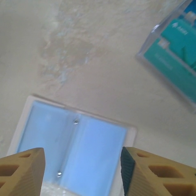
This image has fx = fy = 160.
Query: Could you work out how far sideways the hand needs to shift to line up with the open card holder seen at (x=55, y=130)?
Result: Left: 1.6 in
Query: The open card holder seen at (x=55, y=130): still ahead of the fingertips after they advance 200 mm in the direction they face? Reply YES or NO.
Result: NO
